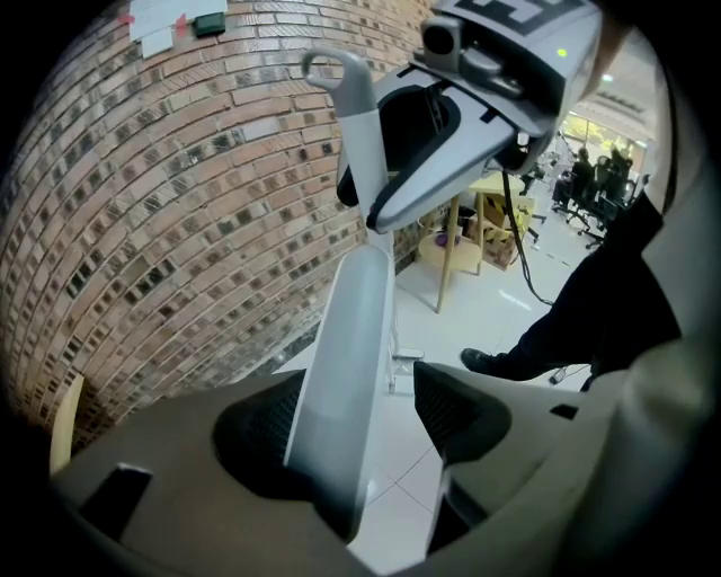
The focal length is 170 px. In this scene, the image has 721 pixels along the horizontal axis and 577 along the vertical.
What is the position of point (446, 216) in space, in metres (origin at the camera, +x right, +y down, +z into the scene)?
(0.774, -0.625, 1.409)

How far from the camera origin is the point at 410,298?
107.7cm

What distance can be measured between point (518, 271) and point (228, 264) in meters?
1.783

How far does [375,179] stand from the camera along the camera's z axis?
0.272ft

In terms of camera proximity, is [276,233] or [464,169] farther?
[276,233]

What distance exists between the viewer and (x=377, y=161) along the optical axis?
75mm

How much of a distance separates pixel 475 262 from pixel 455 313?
1.064 feet

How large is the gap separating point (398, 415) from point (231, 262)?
0.893 m

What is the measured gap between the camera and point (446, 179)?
0.069 metres

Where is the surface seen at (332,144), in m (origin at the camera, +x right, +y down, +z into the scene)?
(-0.112, -0.531, 0.532)

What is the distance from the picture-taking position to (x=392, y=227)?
3.66 inches

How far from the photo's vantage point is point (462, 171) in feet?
0.212

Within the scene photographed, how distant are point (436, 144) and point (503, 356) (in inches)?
32.71

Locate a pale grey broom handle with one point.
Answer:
(358, 136)

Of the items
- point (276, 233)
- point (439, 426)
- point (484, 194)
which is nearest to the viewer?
point (439, 426)

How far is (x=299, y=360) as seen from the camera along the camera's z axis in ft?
2.880

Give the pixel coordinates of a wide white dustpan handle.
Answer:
(344,362)

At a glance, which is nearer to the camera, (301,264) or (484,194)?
(301,264)

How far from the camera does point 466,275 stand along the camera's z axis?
1125 millimetres
